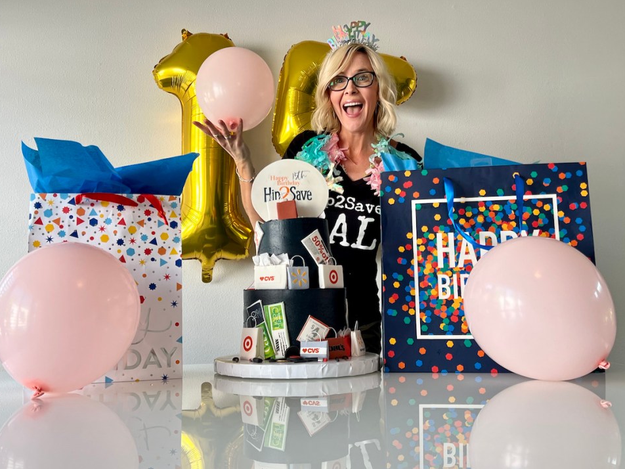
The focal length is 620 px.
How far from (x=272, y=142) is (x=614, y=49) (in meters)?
1.49

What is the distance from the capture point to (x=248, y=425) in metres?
0.90

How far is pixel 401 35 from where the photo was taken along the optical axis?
8.44ft

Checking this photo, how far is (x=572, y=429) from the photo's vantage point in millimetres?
813

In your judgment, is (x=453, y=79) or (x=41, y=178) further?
(x=453, y=79)

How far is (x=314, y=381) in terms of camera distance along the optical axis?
1.22m

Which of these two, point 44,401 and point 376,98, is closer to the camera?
point 44,401

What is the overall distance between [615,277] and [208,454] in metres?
2.25

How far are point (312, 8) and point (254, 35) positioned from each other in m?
0.27

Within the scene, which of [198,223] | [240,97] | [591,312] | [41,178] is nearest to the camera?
[591,312]

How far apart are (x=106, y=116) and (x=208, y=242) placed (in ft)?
2.33

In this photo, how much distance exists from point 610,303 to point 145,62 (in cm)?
202

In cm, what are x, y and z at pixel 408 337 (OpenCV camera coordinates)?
(20, 22, 131)

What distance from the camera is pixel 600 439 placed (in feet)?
2.52

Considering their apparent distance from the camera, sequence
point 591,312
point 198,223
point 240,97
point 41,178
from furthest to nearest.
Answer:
point 198,223
point 240,97
point 41,178
point 591,312

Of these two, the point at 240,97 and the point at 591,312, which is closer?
the point at 591,312

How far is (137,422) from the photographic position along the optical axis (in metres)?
0.92

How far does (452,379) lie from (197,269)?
144cm

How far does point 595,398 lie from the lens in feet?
3.39

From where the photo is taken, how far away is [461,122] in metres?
2.57

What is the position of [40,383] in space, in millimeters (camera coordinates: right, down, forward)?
(-476, 261, 1084)

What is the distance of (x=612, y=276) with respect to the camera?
253 centimetres

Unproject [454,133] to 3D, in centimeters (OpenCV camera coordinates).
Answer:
(59, -42, 256)
